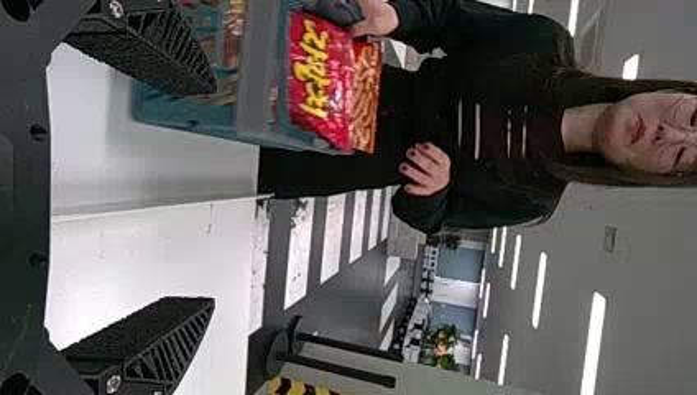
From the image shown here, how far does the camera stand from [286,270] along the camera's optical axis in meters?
2.654

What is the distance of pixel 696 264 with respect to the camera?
235.4 cm

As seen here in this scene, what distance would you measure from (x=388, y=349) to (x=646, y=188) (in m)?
6.912

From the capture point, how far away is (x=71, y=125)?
15.08 inches

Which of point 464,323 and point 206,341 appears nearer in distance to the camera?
point 206,341

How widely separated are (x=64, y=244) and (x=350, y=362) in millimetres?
3084

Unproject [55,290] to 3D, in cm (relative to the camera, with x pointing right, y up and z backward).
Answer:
(-30.4, -9.8, -36.5)

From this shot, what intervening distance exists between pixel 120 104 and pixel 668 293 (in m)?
3.496

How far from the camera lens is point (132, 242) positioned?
0.450 metres

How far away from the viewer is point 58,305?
14.53 inches

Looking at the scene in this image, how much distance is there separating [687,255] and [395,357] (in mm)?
2172

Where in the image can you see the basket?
[253, 78]

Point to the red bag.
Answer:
(321, 81)

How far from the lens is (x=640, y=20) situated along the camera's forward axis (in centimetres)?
354.3

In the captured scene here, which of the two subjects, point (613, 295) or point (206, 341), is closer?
point (206, 341)

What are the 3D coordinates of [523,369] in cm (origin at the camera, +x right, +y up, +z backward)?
(310.4, -308.6, -627.6)

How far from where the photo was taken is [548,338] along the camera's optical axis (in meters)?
5.180

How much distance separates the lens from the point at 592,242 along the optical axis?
4.032 meters

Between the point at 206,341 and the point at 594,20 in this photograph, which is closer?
the point at 206,341
